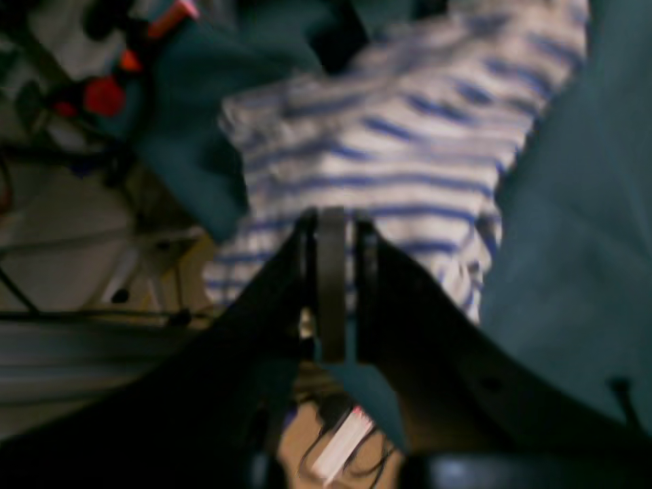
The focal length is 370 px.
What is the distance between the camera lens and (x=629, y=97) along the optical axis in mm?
201

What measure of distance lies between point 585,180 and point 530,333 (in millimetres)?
91

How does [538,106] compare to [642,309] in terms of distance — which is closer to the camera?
[642,309]

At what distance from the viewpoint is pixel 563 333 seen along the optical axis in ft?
0.612

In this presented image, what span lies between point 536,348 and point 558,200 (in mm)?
84

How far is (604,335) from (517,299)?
43 mm

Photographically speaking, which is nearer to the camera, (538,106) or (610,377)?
(610,377)

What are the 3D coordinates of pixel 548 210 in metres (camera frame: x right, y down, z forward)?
(0.128, -0.019, 0.207)

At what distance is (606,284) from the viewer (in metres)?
0.184

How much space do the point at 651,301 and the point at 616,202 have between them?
54mm

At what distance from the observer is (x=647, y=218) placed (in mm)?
183

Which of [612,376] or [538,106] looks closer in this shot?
[612,376]

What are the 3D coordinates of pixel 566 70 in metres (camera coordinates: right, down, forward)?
(0.149, -0.108, 0.221)

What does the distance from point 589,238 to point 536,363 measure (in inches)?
2.89

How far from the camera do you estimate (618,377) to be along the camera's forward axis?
172 mm

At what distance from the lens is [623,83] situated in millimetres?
204

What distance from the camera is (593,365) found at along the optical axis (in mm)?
178

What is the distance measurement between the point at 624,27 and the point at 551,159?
0.093m

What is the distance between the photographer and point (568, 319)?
187mm

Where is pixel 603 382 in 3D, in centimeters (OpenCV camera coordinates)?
(13.6, 6.7, 17.4)

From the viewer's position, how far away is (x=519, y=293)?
0.202m
